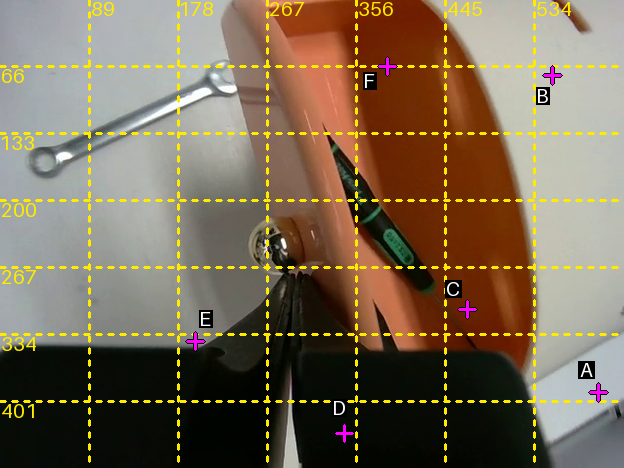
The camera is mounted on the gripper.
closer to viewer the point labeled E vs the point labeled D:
point labeled D
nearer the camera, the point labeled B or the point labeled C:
point labeled B
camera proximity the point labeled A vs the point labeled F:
point labeled F
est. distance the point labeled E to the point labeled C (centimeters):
24.2
